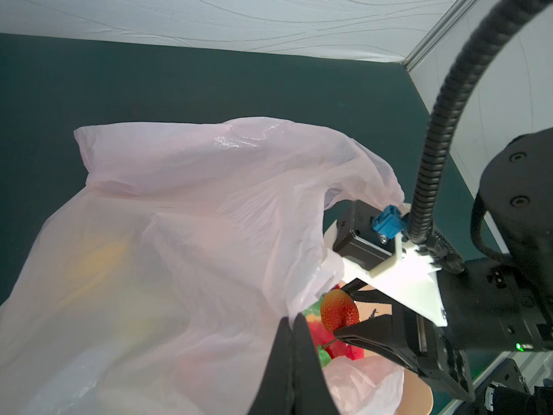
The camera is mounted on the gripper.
Where along the depth axis is the spot at 37,156, counting from the camera?
(1) 17.0 centimetres
(2) 61.0 centimetres
(3) 32.2 centimetres
(4) 115.8 centimetres
Answer:
(3)
which of the spot at 404,221 and the spot at 354,275 does the camera see from farther away
(1) the spot at 404,221
(2) the spot at 354,275
Answer:
(2)
Given 90 centimetres, is the spot at 346,102 nearer the camera than that?
(1) No
(2) Yes
Answer:
(2)
So how far away from us is the spot at 543,34 in this picture?
(1) 89.6 centimetres
(2) 21.3 centimetres
(3) 43.7 centimetres
Answer:
(3)
